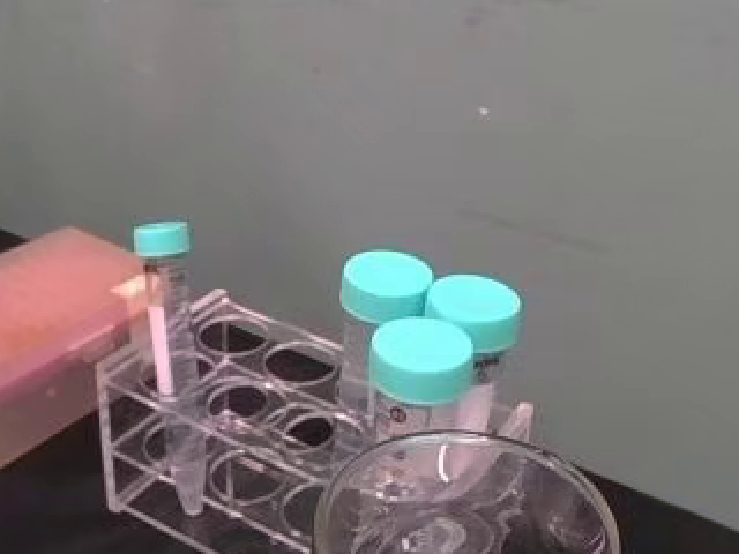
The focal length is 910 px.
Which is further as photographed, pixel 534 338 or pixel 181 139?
pixel 181 139

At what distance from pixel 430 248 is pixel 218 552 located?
0.430 metres

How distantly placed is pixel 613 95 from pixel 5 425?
0.445 metres

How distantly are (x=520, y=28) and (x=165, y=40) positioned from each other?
13.88 inches

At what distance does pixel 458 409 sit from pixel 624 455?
0.486m

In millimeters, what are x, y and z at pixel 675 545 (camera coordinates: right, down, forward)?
(128, 112, 387)

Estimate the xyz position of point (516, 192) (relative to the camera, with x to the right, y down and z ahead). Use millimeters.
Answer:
(114, -66, 704)

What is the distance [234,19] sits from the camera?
77.6cm

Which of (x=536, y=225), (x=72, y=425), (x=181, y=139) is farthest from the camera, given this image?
(x=181, y=139)

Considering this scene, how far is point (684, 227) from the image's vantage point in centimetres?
64.5

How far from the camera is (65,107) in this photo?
0.936 metres

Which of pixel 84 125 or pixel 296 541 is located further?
pixel 84 125

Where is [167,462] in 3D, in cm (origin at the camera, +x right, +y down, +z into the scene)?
(-8.2, 7.4, 37.5)

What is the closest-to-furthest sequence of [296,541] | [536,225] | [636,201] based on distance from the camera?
[296,541], [636,201], [536,225]

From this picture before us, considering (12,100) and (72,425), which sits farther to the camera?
(12,100)

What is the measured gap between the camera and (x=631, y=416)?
732 mm

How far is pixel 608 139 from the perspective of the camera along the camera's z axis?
0.646 meters

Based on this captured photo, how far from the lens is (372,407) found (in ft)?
0.997

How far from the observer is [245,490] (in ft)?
1.195

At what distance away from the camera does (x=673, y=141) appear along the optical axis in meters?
0.623

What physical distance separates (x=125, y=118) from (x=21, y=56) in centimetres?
15.1

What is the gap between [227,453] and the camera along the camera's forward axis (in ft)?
1.206

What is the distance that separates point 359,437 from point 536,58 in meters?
0.391
